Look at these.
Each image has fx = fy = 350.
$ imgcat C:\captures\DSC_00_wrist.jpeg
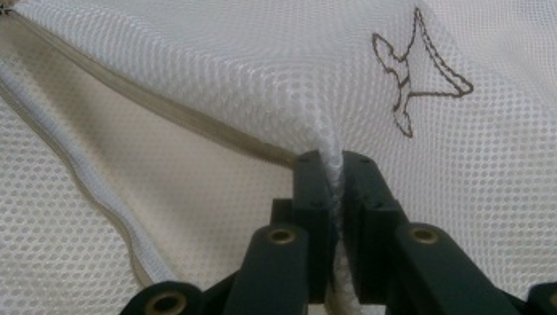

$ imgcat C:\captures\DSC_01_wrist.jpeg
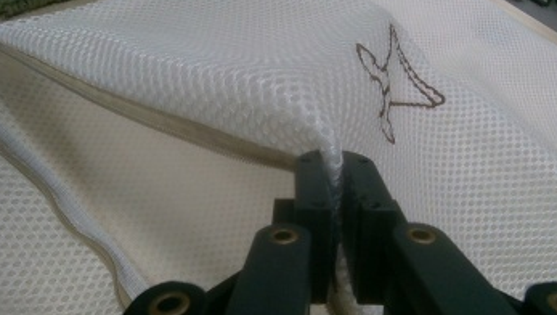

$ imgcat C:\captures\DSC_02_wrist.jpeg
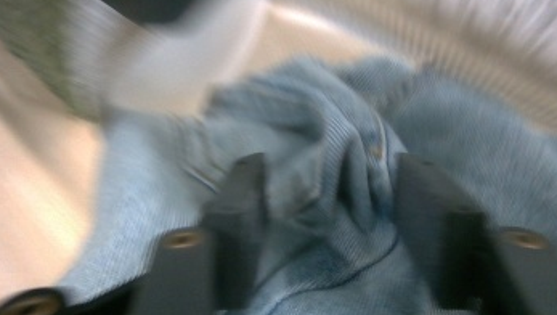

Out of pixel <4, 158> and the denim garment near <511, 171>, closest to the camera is the denim garment near <511, 171>.
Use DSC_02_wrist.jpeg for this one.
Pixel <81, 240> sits 0.19 m from the camera.
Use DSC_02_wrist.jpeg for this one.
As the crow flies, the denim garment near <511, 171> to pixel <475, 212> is 0.09 m.
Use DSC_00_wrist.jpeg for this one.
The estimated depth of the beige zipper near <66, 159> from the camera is 0.18 m.
